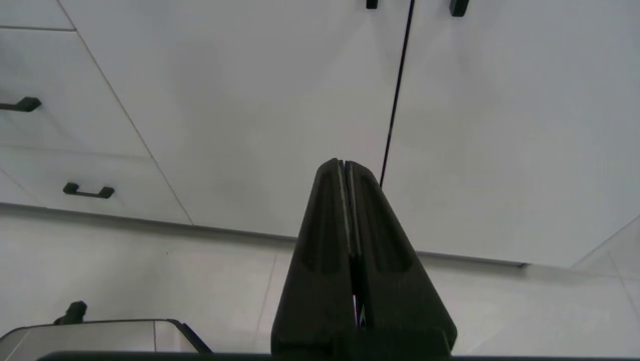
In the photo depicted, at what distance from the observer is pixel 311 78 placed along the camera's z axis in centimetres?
42.4

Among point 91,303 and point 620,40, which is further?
point 91,303

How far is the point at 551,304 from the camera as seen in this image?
0.715 m

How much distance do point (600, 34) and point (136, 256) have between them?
93.7 centimetres

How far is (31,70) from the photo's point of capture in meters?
0.453

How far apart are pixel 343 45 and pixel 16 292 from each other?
2.991ft

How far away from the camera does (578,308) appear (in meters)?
0.710

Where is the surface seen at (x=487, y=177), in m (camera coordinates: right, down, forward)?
(0.275, -0.005, 0.539)

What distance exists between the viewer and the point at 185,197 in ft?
2.181

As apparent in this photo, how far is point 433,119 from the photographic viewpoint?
1.498 feet

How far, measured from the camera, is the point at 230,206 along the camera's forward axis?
2.222 ft

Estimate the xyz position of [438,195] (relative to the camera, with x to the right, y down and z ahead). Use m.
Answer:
(0.213, 0.028, 0.591)

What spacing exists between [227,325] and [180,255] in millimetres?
217

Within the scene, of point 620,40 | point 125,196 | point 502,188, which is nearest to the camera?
point 620,40

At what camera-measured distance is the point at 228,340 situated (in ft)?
2.223

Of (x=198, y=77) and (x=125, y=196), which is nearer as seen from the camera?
(x=198, y=77)

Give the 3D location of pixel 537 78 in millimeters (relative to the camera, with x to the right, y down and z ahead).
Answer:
(261, -122, 394)

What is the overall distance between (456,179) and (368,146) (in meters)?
0.167

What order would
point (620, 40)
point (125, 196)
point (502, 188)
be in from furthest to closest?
point (125, 196)
point (502, 188)
point (620, 40)

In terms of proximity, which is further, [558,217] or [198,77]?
[558,217]

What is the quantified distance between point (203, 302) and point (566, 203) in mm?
739

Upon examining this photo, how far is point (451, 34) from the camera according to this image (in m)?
0.363

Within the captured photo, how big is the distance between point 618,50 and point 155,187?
0.728 metres
